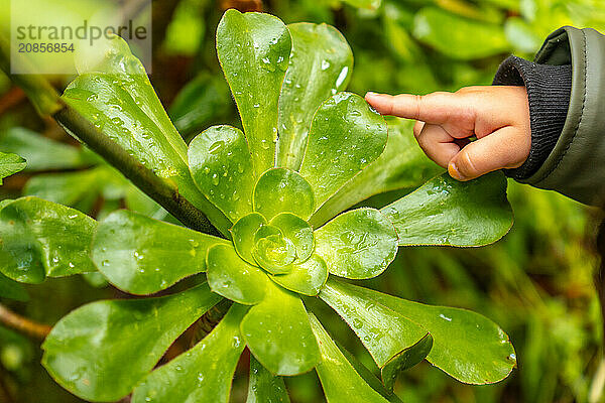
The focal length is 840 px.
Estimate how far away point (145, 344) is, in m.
0.396
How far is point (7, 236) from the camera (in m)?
0.394
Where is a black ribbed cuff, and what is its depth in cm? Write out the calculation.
Location: (540, 106)
Edge pixels: (536, 63), (538, 168)
Size in the image = √((538 - 536)² + (168 - 63)²) = 105 px
Real size ≈ 5.7 cm
Distance = focal length · real size / size in the image = 840 · 5.7 / 105 = 45.6 cm
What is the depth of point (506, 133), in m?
0.459
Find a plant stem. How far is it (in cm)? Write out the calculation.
Location: (133, 170)
Edge pixels: (56, 112), (218, 235)
Size in the image = √((218 - 56)² + (235 - 112)²) = 203 px
Real size ≈ 9.5 cm
Distance = focal length · real size / size in the image = 840 · 9.5 / 203 = 39.3 cm
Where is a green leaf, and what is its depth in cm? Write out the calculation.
Location: (134, 119)
Edge pixels: (88, 60), (223, 228)
Size in the image = √((223 - 88)² + (228 - 60)²) = 216 px
Real size ≈ 11.2 cm
Distance = focal length · real size / size in the image = 840 · 11.2 / 216 = 43.6 cm
